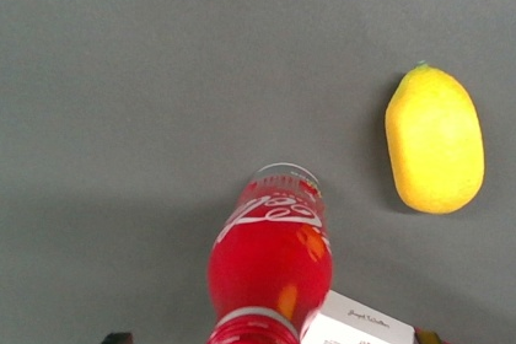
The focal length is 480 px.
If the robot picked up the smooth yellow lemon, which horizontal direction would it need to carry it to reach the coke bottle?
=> left
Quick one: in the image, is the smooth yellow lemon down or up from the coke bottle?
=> up
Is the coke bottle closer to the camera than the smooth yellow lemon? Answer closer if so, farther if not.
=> closer
